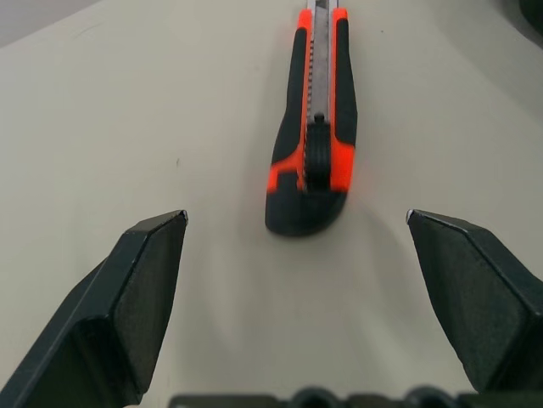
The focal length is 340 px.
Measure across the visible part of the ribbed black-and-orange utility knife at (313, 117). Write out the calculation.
Real span: about 3.6 cm
Endpoints: (285, 113), (355, 125)
Span in the image = sqrt((355 - 285)^2 + (125 - 113)^2) = 71 px
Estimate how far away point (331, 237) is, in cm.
14.8
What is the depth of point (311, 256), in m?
0.15
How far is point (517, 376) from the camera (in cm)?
6.2
